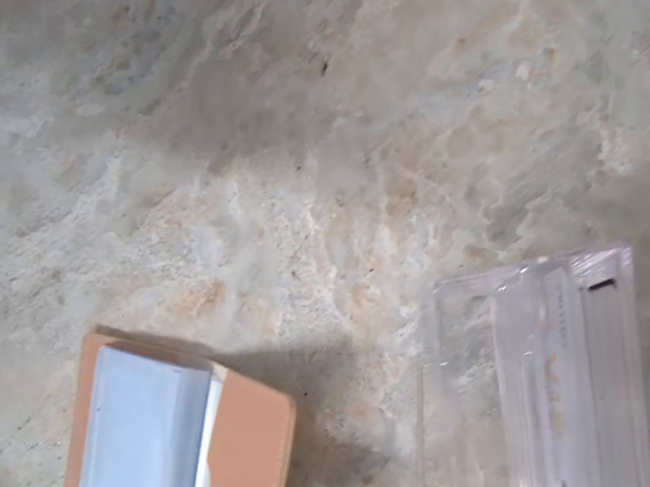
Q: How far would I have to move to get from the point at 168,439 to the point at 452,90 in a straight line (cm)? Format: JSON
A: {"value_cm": 20.8}
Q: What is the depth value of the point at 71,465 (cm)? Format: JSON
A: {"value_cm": 33.5}
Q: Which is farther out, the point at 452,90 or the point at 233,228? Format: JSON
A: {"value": "point at 233,228"}
